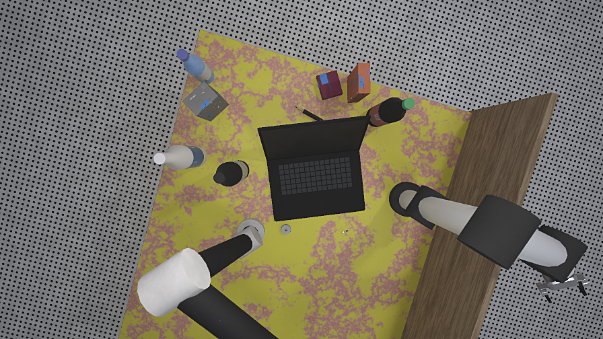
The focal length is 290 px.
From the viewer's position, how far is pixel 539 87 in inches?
67.72

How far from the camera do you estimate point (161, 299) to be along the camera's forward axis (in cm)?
45.1

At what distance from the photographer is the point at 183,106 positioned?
1.037 m

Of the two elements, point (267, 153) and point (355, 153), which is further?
point (355, 153)

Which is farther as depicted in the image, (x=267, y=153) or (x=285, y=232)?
(x=285, y=232)

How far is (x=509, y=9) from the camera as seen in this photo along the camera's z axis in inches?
66.27

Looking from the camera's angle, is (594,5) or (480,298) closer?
(480,298)

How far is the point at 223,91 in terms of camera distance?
1.040 m

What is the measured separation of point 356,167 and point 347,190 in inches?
3.60

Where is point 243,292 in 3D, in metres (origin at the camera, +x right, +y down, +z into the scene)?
(-0.222, 0.471, 1.090)

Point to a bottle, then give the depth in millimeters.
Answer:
(231, 173), 834 millimeters

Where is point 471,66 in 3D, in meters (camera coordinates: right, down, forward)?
(1.009, -0.613, 1.696)

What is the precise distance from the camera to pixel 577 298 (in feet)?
5.960

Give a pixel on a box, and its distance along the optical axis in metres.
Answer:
[205, 102], 0.878 metres

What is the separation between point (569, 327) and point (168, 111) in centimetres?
282.4

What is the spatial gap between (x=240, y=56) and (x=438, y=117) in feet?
2.521

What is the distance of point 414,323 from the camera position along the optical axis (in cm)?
106.2

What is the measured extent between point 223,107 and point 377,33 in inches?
44.20

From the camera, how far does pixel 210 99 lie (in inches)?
34.58
